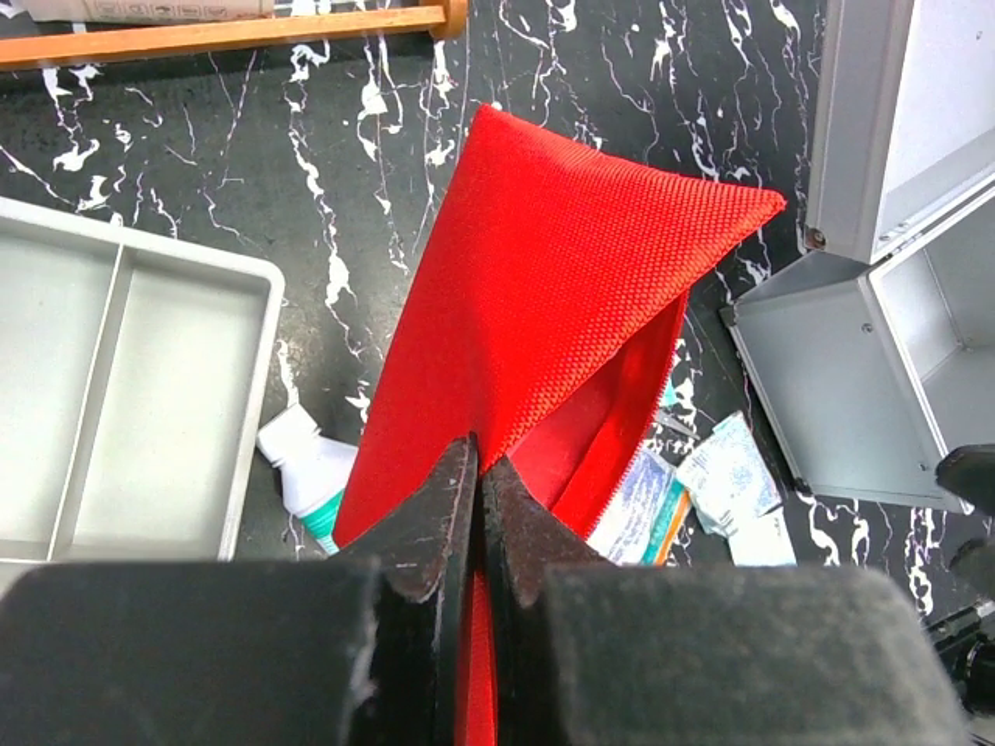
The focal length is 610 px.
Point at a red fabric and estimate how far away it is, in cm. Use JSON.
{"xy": [568, 249], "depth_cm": 14.2}
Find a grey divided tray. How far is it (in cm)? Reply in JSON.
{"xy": [136, 334], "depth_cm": 29.8}
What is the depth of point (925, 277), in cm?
53.5
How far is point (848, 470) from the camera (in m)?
0.415
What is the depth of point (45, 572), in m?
0.033
